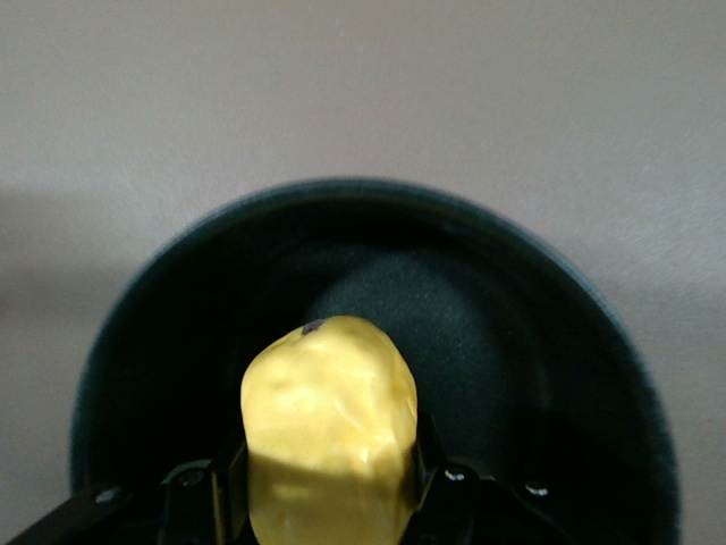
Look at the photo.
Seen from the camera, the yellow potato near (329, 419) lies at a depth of 4.9 inches.
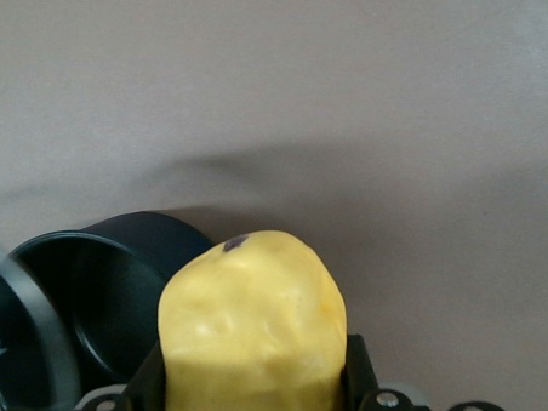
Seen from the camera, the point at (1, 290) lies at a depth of 12.8 inches.
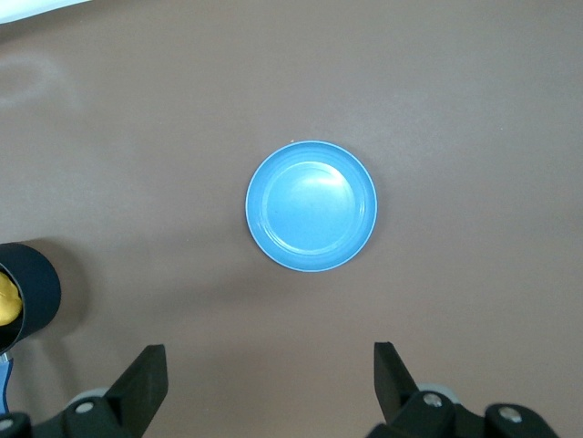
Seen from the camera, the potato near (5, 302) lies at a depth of 22.0 inches.
